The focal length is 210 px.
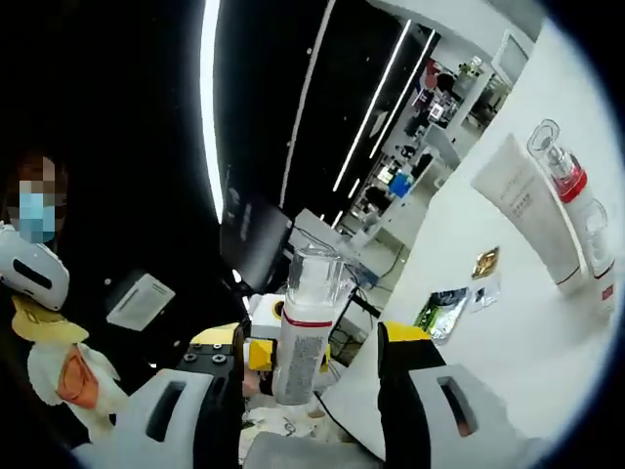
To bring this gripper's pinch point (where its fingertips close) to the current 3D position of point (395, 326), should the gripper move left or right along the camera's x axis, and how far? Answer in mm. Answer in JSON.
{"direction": "right", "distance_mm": 34}

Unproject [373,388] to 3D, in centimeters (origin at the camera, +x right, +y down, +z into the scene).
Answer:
(13.9, 33.1, 34.2)

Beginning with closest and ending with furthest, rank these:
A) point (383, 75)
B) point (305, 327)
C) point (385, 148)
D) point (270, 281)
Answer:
1. point (305, 327)
2. point (270, 281)
3. point (383, 75)
4. point (385, 148)

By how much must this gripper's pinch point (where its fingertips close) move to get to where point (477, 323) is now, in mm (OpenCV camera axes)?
(247, 81, 90)

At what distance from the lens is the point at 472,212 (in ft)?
1.497

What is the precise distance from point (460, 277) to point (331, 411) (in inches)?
17.70

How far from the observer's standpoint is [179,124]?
5.158 feet

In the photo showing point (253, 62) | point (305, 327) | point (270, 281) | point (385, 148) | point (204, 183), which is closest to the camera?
point (305, 327)

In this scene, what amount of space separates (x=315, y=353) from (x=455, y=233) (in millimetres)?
587

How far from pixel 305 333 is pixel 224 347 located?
1.83 inches

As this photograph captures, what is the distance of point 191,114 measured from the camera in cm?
161.7

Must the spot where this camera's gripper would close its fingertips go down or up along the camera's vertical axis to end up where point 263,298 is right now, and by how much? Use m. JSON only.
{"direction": "down", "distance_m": 0.030}

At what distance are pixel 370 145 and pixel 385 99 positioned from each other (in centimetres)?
149.2

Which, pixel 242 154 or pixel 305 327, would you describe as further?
pixel 242 154

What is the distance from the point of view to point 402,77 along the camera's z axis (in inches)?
155.92

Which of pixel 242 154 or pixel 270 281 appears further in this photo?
pixel 242 154

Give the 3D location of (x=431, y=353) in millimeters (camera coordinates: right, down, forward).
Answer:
(53, 52, 68)

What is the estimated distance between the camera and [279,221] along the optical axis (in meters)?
0.702

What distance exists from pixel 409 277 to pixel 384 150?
18.316 feet

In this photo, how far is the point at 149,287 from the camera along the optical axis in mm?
2027

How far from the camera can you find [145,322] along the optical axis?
7.110 ft

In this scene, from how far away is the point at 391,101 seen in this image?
4.554 meters

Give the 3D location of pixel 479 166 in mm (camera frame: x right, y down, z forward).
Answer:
(640, -260, 551)

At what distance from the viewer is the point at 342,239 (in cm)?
436.6

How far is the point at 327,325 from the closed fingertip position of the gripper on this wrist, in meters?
0.019

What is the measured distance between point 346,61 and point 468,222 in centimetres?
375.0

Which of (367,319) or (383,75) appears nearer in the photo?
(367,319)
